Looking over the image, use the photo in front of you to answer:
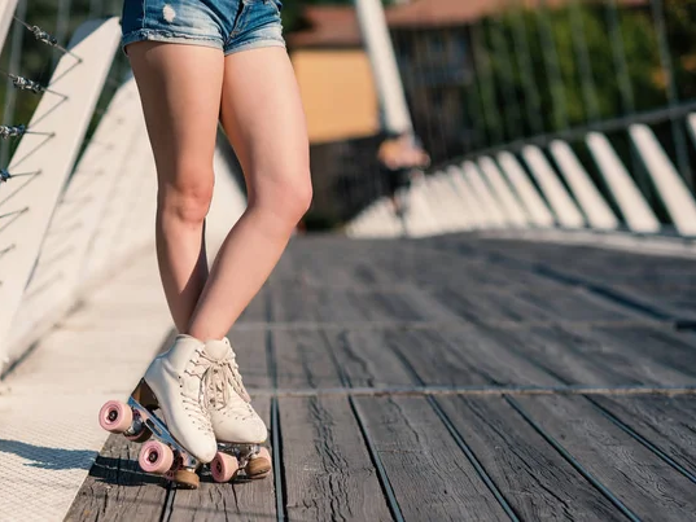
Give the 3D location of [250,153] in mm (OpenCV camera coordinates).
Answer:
(-133, -147, 1549)

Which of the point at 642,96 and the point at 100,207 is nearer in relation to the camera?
the point at 100,207

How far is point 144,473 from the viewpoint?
163 cm

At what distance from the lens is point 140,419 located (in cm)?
156

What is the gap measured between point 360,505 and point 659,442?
0.59 m

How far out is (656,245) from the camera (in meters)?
5.96

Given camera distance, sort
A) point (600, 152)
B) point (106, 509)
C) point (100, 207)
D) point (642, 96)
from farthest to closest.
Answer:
point (642, 96), point (600, 152), point (100, 207), point (106, 509)

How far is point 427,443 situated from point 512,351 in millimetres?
932

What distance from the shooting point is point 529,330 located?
3.02 m

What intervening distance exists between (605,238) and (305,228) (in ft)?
81.8

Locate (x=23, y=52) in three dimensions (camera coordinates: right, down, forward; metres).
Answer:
(-5.72, -3.69, 20.10)

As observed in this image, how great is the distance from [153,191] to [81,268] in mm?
1811

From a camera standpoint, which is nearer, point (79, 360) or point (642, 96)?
point (79, 360)

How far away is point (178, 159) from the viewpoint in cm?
155

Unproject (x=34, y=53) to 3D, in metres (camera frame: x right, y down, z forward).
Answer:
(-5.52, -3.65, 20.04)

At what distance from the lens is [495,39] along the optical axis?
26.2m

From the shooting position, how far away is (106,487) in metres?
1.54

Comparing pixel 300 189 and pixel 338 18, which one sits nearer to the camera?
pixel 300 189

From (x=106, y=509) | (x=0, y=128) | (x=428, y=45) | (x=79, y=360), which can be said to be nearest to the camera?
(x=106, y=509)

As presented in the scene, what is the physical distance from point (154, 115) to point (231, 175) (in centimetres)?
832

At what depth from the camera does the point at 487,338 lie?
9.45 feet

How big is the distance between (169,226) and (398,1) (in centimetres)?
3070

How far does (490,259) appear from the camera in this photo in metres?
5.72
